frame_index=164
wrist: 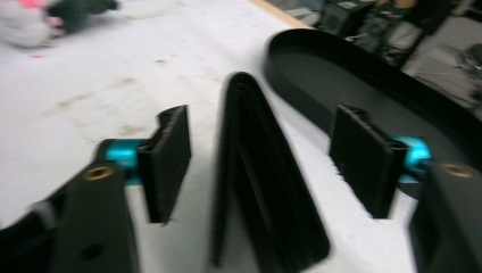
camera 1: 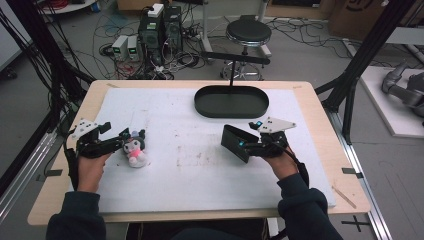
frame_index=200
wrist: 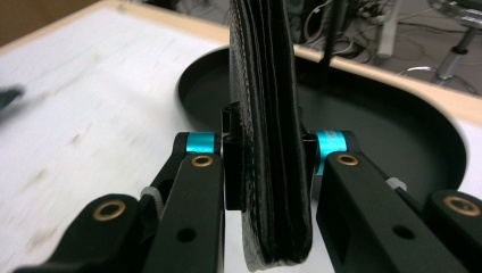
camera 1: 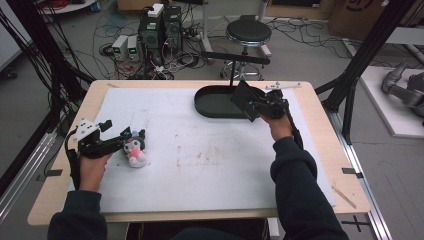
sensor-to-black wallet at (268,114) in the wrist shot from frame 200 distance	7.6 cm.
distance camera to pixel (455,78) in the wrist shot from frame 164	170.1 cm.
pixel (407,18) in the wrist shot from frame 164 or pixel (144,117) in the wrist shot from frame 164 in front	Pixel (144,117) in the wrist shot from frame 164.
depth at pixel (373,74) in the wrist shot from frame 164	34.6 cm.
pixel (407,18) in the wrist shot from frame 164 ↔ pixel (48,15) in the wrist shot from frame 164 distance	189.7 cm.
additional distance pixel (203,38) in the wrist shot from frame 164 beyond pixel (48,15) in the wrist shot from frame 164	7.6 cm.
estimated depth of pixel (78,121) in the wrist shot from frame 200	31.0 cm.
